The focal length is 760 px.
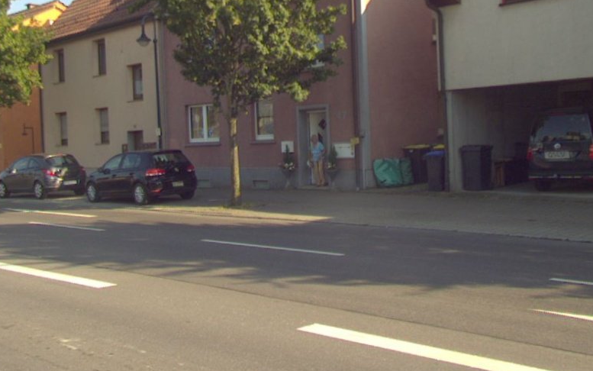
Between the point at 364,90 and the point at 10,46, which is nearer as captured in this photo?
the point at 364,90

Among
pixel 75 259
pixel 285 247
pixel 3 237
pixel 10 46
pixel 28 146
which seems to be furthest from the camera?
pixel 28 146

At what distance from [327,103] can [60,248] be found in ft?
34.8

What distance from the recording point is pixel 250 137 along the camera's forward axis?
23561 millimetres

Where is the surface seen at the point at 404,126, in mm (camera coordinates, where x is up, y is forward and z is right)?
(1630, 21517, 3026)

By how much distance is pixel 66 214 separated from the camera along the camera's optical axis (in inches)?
787

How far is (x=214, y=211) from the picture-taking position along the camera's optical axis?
18718 mm

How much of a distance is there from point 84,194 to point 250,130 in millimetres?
5401

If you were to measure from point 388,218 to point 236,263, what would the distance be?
6.19 metres

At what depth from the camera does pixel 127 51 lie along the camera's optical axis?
28.0m

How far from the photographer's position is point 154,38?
86.9 feet

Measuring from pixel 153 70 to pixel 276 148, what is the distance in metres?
6.70

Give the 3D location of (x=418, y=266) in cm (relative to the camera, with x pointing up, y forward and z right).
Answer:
(-96, 945, 149)

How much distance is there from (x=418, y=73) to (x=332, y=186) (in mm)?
4224

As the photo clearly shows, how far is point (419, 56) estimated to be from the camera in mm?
21952

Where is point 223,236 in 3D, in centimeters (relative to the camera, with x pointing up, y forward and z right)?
(-87, 1339, -129)

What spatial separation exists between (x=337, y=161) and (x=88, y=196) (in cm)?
757

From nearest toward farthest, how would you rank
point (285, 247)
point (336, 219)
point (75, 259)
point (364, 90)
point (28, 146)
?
1. point (75, 259)
2. point (285, 247)
3. point (336, 219)
4. point (364, 90)
5. point (28, 146)

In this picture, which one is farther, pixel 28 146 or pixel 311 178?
pixel 28 146

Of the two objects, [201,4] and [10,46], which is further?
[10,46]

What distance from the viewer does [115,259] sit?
1075 centimetres

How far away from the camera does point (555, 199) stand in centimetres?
1616

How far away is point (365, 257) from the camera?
10.4 m
